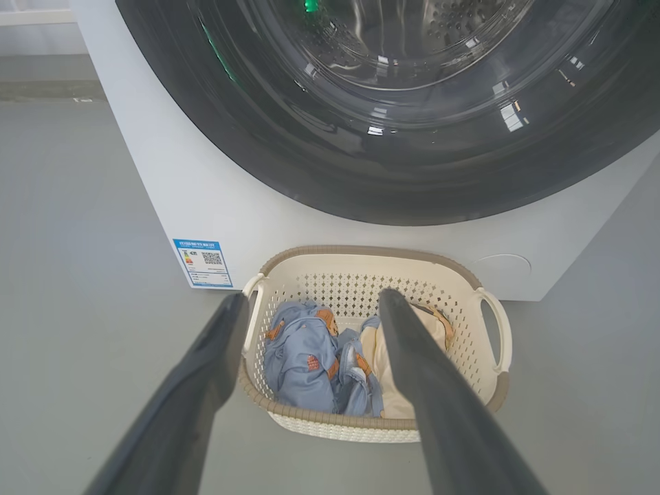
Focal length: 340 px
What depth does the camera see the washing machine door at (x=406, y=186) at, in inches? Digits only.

13.7

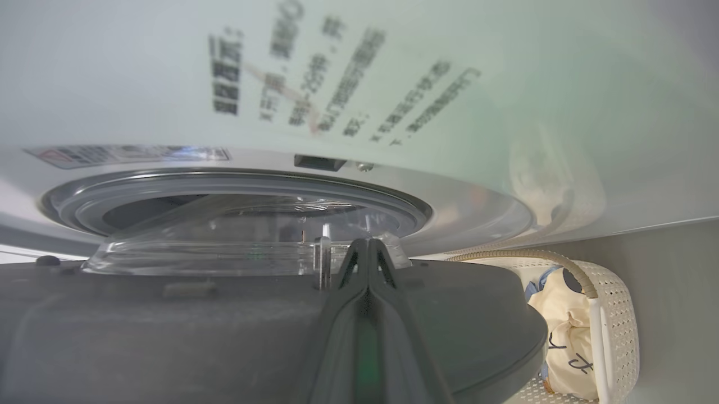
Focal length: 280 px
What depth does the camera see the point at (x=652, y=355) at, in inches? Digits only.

12.8

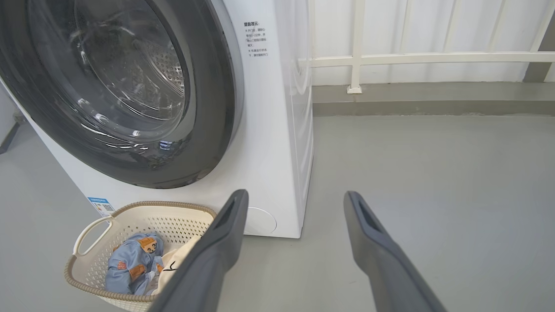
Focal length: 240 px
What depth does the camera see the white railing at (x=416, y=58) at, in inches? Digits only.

40.5

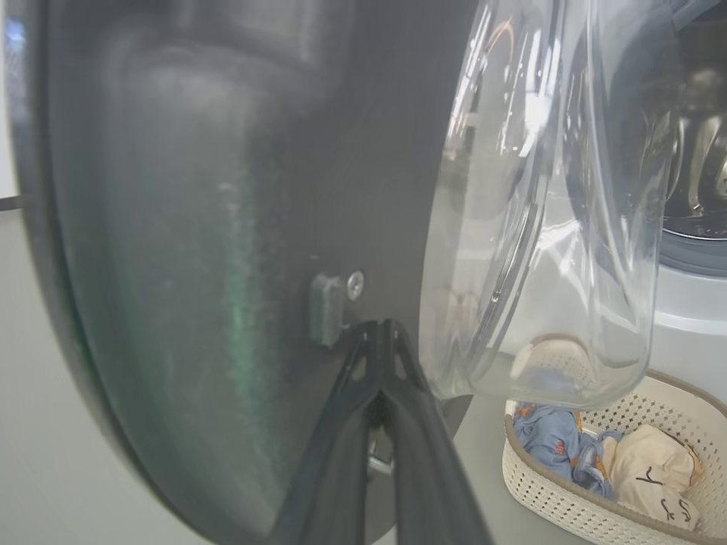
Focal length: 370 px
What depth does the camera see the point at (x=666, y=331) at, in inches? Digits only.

18.4

